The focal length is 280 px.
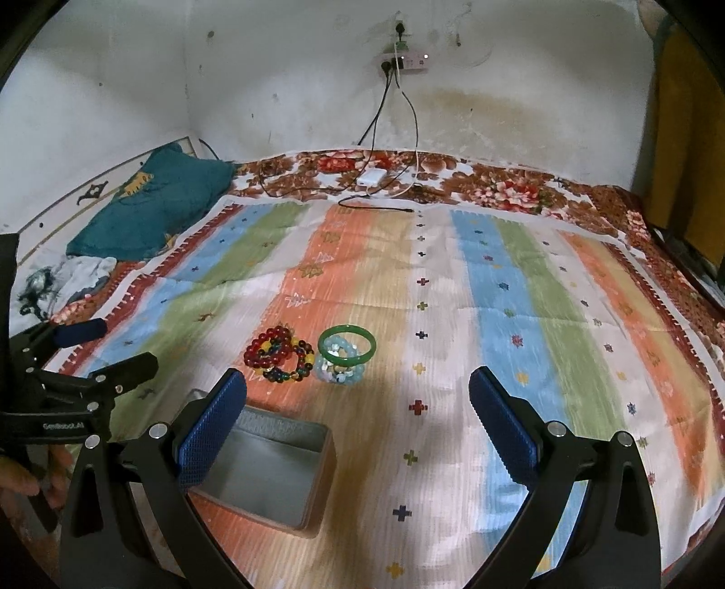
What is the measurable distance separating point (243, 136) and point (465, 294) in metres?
1.139

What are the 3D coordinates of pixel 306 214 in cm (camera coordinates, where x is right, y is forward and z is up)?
(-14.3, 68.6, 21.3)

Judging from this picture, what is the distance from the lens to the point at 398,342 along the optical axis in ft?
1.175

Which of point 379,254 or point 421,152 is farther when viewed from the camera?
point 421,152

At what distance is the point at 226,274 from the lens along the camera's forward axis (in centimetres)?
49.4

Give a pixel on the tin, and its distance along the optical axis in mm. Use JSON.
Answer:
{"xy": [268, 476], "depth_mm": 218}

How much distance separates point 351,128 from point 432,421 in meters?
1.032

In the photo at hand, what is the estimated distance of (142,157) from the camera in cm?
73.6

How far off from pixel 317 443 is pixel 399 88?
1070 mm

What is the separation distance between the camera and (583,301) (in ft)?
1.340

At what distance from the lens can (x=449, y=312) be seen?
39.4 centimetres

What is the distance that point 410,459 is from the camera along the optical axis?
23.1 centimetres

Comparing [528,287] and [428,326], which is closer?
[428,326]

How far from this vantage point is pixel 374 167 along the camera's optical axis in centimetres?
92.8

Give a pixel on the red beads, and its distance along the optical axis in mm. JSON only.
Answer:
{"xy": [278, 353], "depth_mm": 347}

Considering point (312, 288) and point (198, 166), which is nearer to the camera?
point (312, 288)

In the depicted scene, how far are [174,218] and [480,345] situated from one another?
79.2cm

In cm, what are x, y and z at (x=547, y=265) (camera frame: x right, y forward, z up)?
(39.9, 50.1, 6.7)

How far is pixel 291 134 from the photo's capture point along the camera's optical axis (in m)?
0.980

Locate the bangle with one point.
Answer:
(347, 347)
